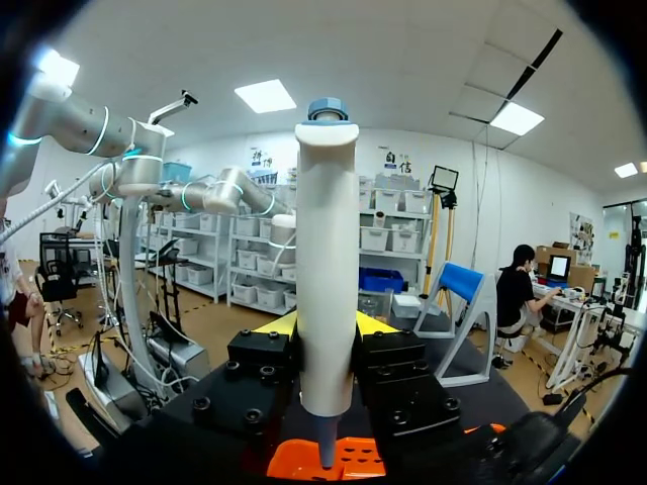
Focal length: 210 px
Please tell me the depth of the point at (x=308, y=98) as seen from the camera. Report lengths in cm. about 213 cm
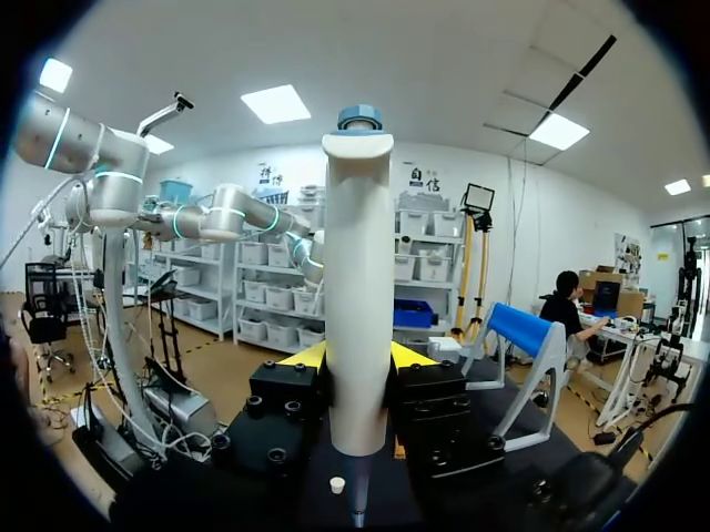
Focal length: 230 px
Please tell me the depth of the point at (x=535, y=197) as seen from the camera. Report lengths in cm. about 242 cm
